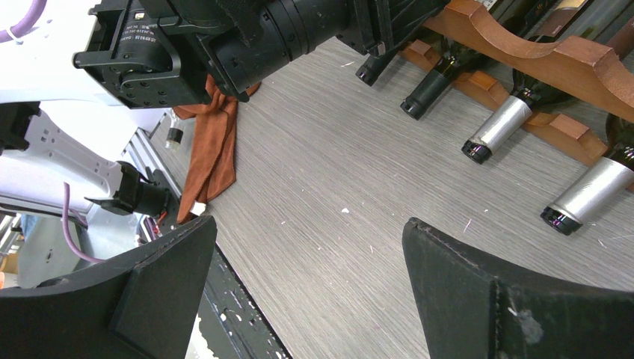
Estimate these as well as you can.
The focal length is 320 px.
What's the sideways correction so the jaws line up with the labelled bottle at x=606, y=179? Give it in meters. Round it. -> Right by 0.24 meters.
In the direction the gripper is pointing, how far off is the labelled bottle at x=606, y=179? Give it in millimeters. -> About 86 millimeters.
